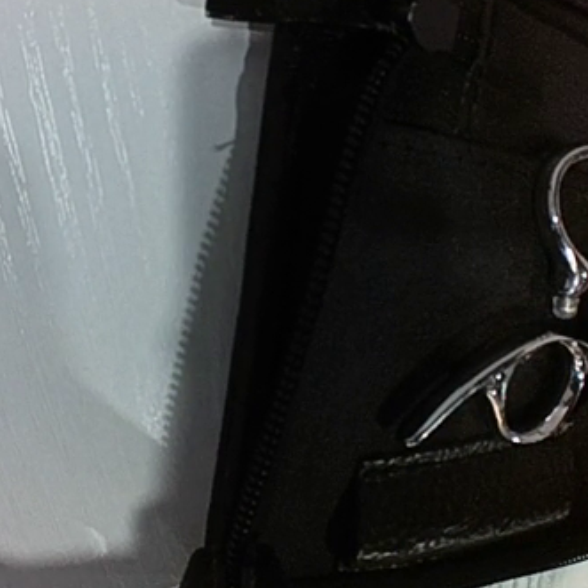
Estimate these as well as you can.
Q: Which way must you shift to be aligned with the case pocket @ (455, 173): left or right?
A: right
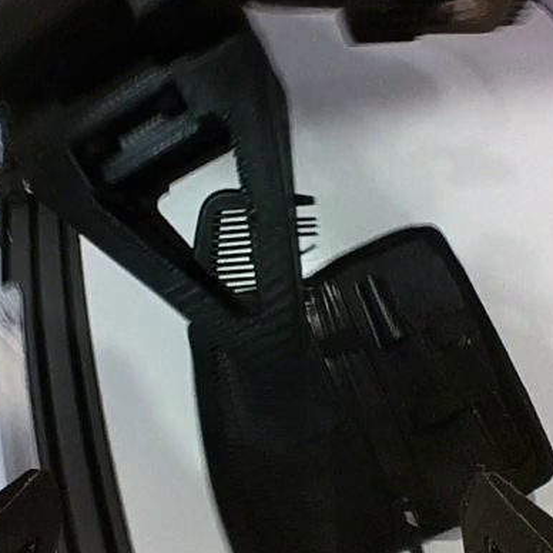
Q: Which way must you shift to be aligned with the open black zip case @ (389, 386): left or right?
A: right
